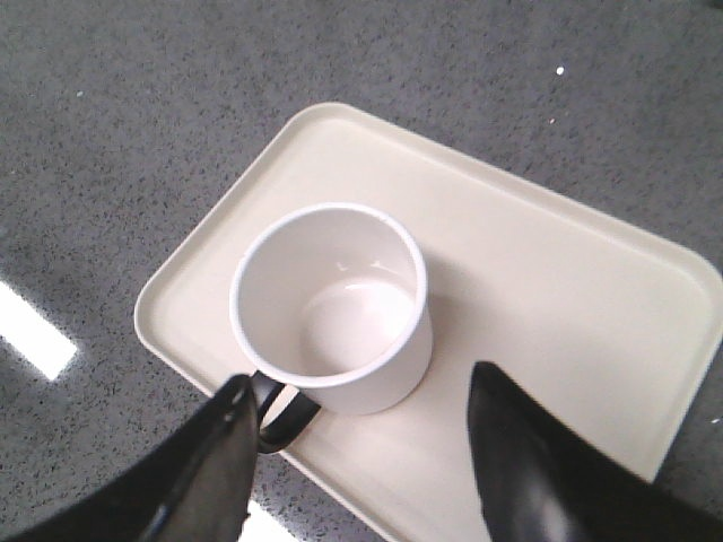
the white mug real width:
4 in.
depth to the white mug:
14 in.
